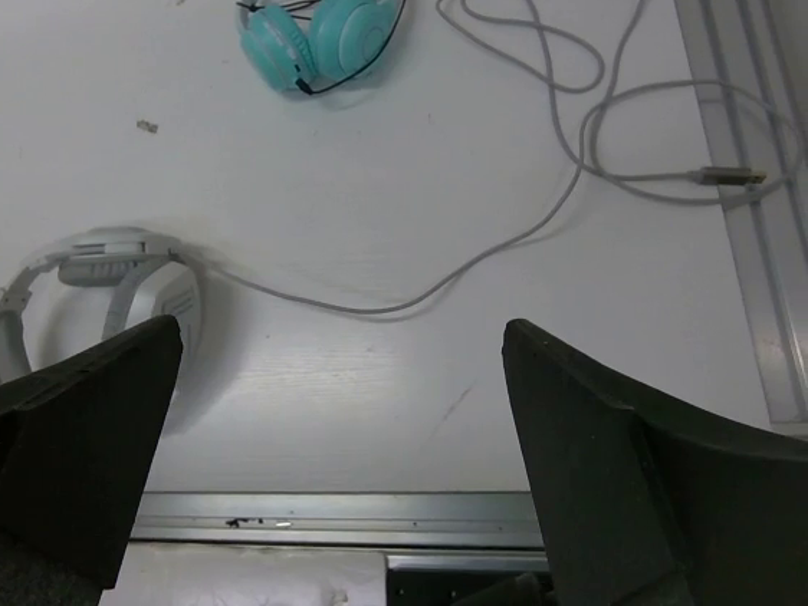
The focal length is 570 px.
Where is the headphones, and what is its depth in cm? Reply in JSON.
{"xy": [352, 25], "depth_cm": 51.7}
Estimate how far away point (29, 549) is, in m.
0.08
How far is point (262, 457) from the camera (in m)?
0.50
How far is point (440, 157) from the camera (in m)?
0.54
